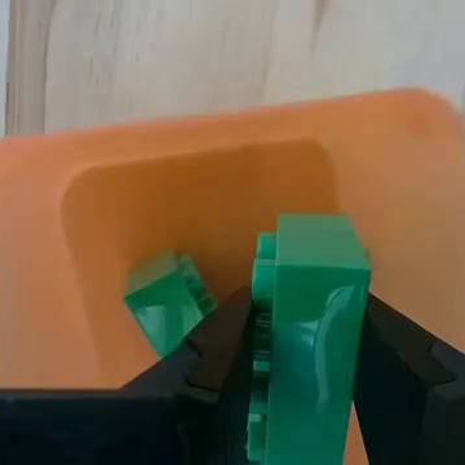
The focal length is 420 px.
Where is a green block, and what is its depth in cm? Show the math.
Position in the image: (169, 299)
Opposite edges: (137, 319), (201, 280)
Size in the image = √((201 - 137)² + (319 - 280)²) = 75 px
Real size ≈ 2.2 cm
Distance from the camera = focal length × real size / size in the image = 420 × 2.2 / 75 = 12.3 cm
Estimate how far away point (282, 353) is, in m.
0.090
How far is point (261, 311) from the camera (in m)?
0.094
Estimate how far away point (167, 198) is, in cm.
15.5
